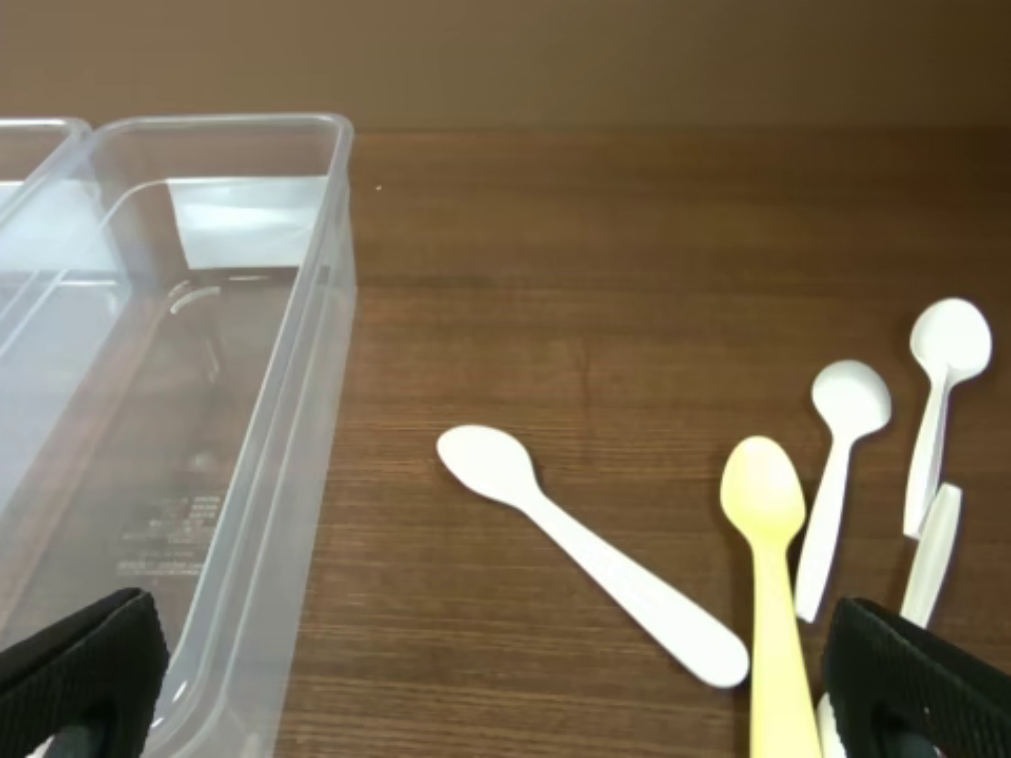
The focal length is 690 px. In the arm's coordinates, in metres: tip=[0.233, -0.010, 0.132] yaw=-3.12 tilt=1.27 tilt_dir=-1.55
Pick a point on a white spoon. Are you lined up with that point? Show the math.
White spoon: at (950, 335)
Spot straight below the gripper: below the picture
Offset right in the picture ≈ 0.239 m
Offset up in the picture ≈ 0.232 m
Picture right, in the arm's axes = (cos(yaw), sin(yaw)) = (cos(-3.12), sin(-3.12)) = (-1.000, -0.022)
Picture up, in the arm's axes = (-sin(yaw), cos(yaw)) = (0.022, -1.000)
Move = offset right × picture right + offset up × picture up = 0.239 × (-1.000, -0.022) + 0.232 × (0.022, -1.000) = (-0.234, -0.237) m
Goal = tip + move = (0.233, -0.010) + (-0.234, -0.237) = (-0.001, -0.247) m
Distance to move = √((-0.234)² + (-0.237)²) = 0.333 m
Lined up (within 0.02 m)? 0.333 ≥ 0.02, so no
